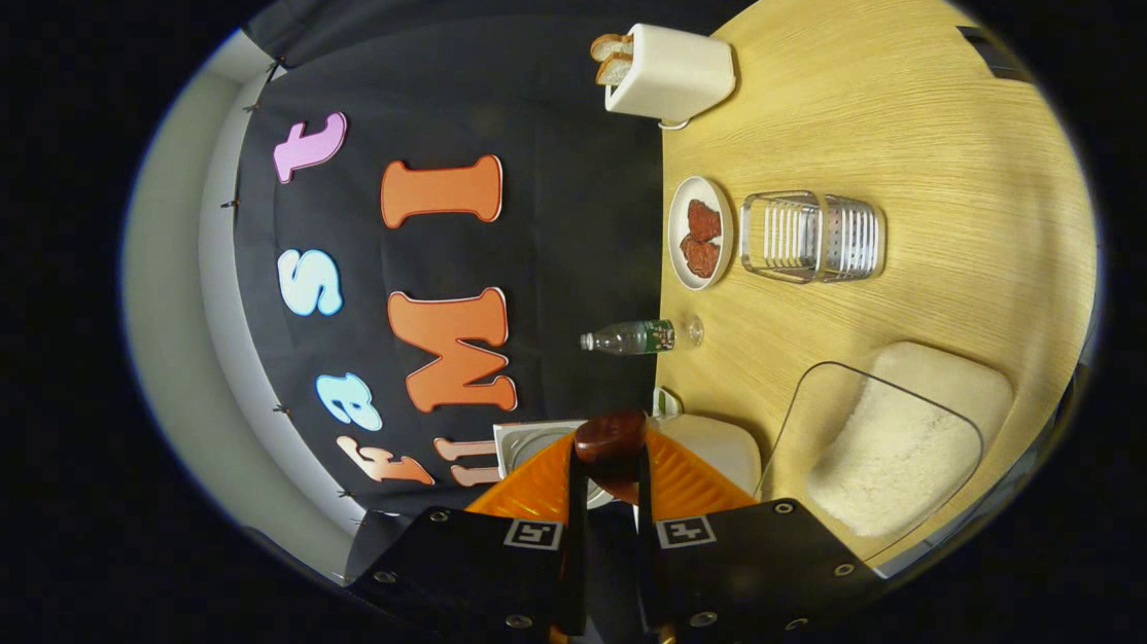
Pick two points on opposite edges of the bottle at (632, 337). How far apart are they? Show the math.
True size ≈ 21.2 cm
Opposite edges: (581, 341), (701, 333)
Apparent size = √((701 − 581)² + (341 − 333)²) = 120 px
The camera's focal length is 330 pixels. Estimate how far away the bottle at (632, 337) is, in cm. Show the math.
Distance = focal length × true size ÷ apparent size = 330 × 21.2 ÷ 120 = 58.3 cm
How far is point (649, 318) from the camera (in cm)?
80.7
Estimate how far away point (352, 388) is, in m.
0.669
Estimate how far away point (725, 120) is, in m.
0.414
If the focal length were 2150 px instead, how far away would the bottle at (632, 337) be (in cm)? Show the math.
Distance = focal length × true size ÷ apparent size = 2150 × 21.2 ÷ 120 = 379.8 cm
